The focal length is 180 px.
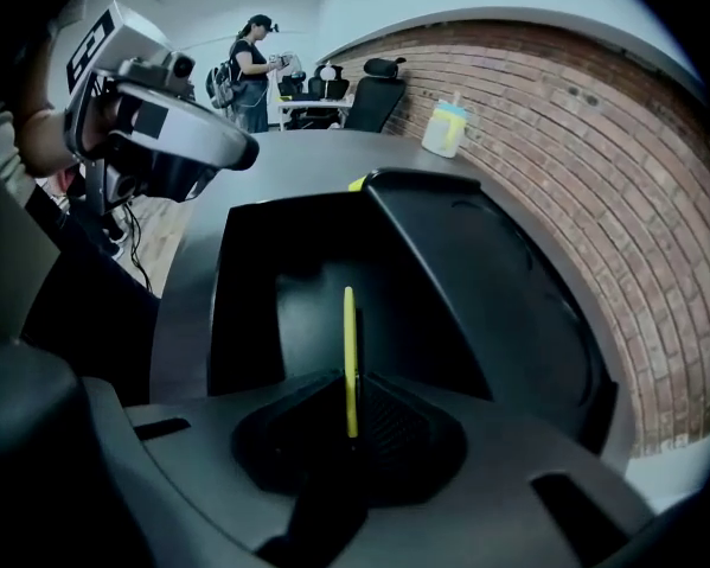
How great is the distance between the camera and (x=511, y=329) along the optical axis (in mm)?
80

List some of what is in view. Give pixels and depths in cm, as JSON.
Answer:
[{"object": "open black box", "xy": [481, 306], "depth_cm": 8.5}, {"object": "thin yellow utility knife", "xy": [347, 336], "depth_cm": 11.8}]

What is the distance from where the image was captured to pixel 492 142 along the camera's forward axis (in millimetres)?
513

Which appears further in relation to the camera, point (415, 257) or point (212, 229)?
point (212, 229)

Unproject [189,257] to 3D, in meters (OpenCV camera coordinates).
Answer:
(-0.183, -0.029, 0.155)

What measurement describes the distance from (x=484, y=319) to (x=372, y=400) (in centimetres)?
7.7

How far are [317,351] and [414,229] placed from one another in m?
0.11

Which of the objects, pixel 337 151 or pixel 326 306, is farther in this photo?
pixel 337 151

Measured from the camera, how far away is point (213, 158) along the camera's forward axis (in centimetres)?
7.8

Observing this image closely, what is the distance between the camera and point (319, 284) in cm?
16.1

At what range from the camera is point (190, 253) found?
15.8 cm

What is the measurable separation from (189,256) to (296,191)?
0.550 ft

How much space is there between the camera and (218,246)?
0.17 meters

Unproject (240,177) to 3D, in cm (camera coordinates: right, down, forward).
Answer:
(-20.0, -18.8, 25.5)

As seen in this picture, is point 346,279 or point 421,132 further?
point 421,132

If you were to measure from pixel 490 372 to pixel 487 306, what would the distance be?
3.6cm

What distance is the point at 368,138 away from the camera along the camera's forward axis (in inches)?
18.06

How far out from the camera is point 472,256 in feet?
0.34
